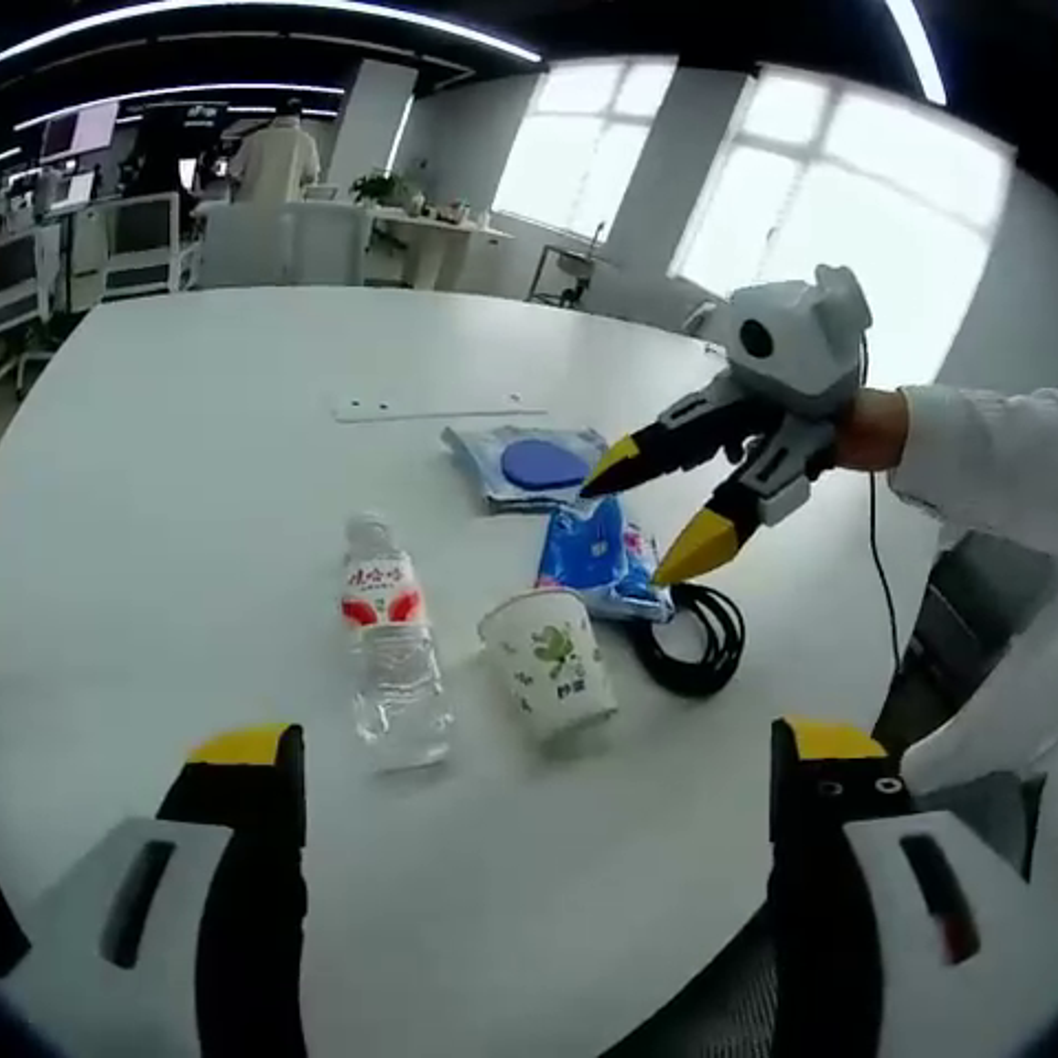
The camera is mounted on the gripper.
Prompt: Rebuilding this photo as paper cutout layers, should the blue tissue pack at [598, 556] be placed in front of the paper cup?
[A] yes
[B] no
Response: [B] no

Prompt: Assuming they are the same real size, which would fill less of this camera's frame, the blue tissue pack or the paper cup?
[A] the paper cup
[B] the blue tissue pack
Response: [B] the blue tissue pack

